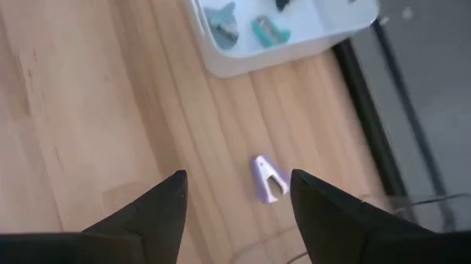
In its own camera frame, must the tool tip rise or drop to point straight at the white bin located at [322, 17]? Up
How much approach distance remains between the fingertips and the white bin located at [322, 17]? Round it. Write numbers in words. Twenty-nine centimetres
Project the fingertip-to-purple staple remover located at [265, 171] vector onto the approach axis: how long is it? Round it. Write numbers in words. Eighteen centimetres
